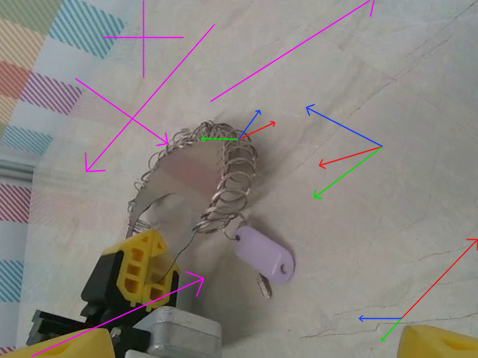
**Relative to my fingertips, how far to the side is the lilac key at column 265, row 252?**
Right 0.8 centimetres.

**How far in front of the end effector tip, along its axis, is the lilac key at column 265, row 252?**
13.6 centimetres.

